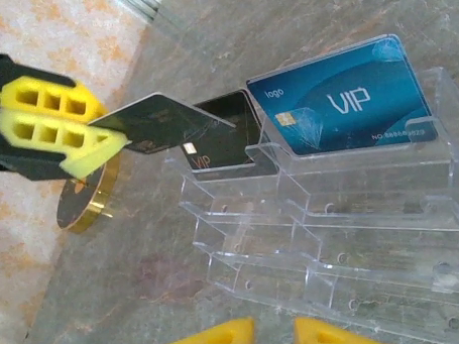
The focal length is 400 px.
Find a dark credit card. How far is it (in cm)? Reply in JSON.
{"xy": [220, 148], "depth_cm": 26.1}
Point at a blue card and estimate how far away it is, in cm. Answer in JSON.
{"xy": [349, 98], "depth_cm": 18.4}
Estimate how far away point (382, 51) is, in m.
0.16
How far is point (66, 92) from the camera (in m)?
0.22
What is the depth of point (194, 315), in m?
0.35
